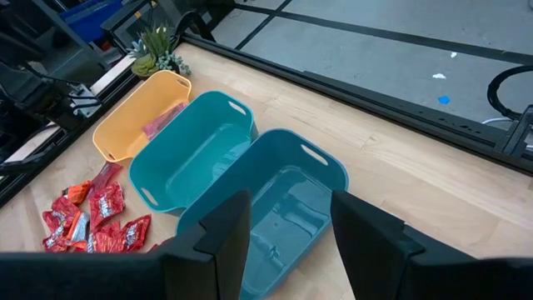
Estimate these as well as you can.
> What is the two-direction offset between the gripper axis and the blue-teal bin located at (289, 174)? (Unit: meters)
right: 0.022, down: 0.121
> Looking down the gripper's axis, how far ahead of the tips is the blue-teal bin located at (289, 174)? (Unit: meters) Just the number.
0.277
